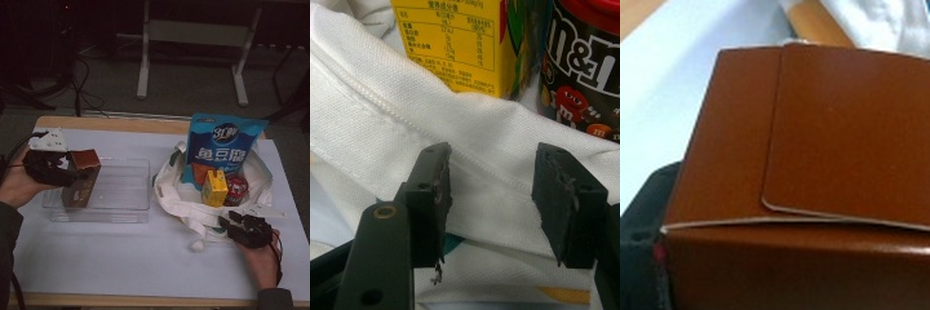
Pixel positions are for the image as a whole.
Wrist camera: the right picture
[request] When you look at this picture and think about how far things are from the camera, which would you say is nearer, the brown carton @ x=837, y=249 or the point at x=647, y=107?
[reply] brown carton @ x=837, y=249
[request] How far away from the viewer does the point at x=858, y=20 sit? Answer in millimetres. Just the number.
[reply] 287
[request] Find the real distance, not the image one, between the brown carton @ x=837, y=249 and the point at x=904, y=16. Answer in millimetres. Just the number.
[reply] 237
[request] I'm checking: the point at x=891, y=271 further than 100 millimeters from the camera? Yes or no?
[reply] No.
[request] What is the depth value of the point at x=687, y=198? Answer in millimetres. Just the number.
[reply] 71
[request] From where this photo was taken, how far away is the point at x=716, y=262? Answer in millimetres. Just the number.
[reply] 68
